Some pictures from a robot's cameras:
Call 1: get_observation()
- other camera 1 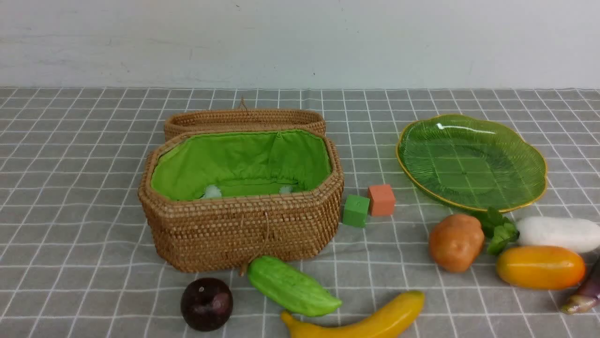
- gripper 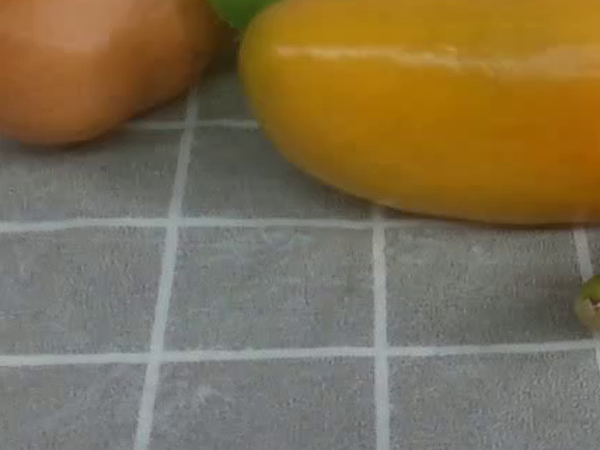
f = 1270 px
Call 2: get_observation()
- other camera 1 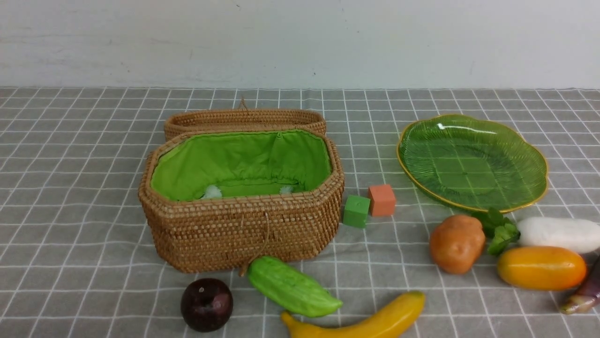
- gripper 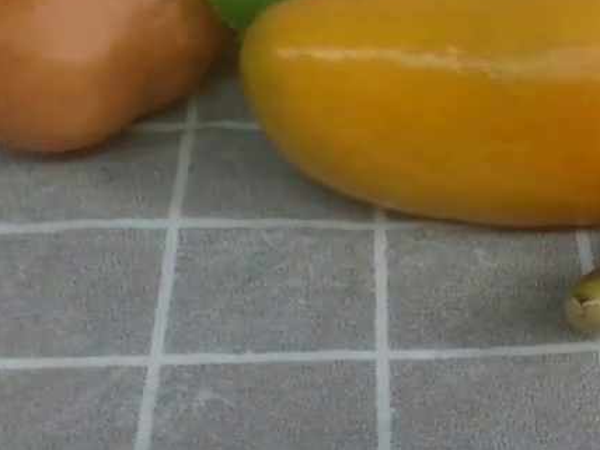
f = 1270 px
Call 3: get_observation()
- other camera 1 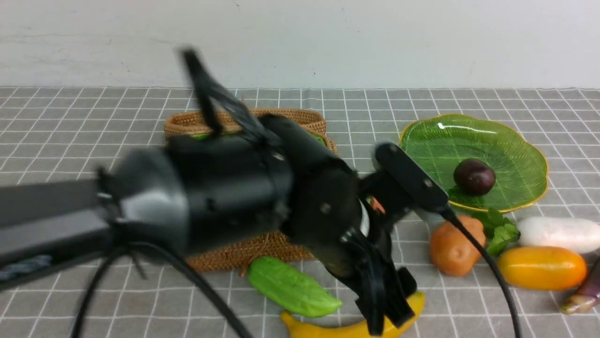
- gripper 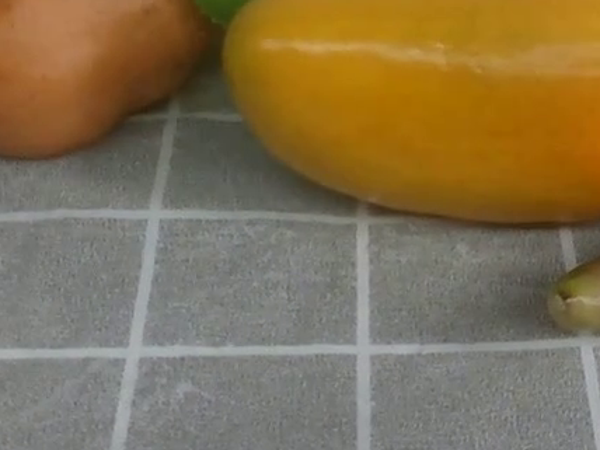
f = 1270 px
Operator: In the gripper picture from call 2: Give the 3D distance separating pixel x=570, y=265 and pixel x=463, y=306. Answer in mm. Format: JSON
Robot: {"answer_mm": 28}
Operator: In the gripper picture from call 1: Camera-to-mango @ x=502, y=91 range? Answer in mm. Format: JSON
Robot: {"answer_mm": 264}
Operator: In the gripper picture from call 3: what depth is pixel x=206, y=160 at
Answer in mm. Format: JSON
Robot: {"answer_mm": 317}
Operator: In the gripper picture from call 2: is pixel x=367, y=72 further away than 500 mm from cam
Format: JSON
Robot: {"answer": false}
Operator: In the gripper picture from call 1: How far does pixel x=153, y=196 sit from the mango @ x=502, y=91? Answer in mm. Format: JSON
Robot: {"answer_mm": 95}
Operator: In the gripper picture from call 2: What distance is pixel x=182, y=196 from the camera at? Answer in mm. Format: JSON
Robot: {"answer_mm": 312}
